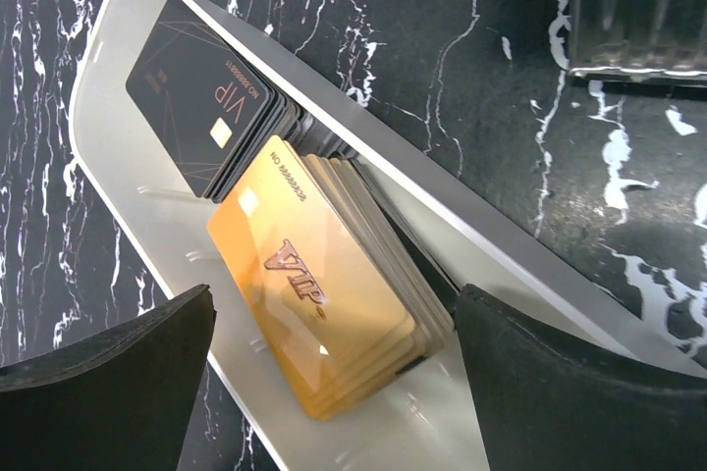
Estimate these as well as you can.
<question>From the tips of the fingers, how far forward along the approach axis is the black card at (198, 93), in m?</question>
<answer>0.081</answer>
<question>You're trying to reach the black card at (198, 93). Move left or right?</question>
<answer>left</answer>
<question>Quick one: is the white tray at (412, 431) leftward of the tool tip? Answer yes or no.</question>
<answer>No.</answer>
